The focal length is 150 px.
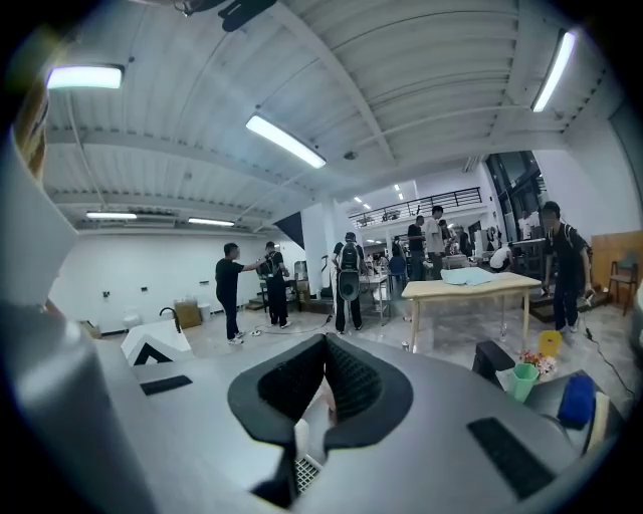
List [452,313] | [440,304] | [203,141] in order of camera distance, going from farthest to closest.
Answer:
1. [440,304]
2. [452,313]
3. [203,141]

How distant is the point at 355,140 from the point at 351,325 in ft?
10.325

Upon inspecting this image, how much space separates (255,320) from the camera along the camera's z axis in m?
3.655

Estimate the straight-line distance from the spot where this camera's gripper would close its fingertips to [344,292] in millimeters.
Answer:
2269

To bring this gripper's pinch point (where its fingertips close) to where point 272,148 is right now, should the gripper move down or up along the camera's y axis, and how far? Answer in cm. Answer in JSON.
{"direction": "up", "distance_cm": 173.6}

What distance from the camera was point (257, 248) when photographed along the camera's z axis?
220.58 inches

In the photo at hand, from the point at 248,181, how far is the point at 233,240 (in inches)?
117.96

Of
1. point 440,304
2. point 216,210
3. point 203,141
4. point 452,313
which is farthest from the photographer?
point 216,210

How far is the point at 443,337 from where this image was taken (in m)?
1.658

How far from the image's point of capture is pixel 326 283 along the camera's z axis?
405.6 cm

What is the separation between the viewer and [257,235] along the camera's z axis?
215.70 inches

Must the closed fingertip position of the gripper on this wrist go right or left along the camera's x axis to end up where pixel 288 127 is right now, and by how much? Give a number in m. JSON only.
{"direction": "left", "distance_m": 0.464}

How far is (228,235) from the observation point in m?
4.612

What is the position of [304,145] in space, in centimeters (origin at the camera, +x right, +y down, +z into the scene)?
(-24.8, -144.6, 164.3)

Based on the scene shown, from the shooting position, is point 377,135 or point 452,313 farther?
point 452,313

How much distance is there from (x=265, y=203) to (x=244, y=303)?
3697mm

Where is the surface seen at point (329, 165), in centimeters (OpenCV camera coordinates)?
(8.1, -176.5, 256.7)

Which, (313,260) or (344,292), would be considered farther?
(313,260)

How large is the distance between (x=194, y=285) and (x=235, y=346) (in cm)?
307.9

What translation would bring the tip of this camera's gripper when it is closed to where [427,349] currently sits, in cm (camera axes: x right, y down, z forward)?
(129.5, 107.7, 142.5)

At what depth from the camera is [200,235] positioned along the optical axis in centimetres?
405.3

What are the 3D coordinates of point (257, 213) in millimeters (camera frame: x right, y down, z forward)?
(-1934, -1346, 4093)

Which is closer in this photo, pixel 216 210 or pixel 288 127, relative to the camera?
pixel 288 127

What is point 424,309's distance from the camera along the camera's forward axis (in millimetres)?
2732

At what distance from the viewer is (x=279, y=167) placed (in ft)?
7.930

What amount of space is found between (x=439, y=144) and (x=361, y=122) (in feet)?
5.162

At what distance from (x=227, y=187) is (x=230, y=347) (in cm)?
309.2
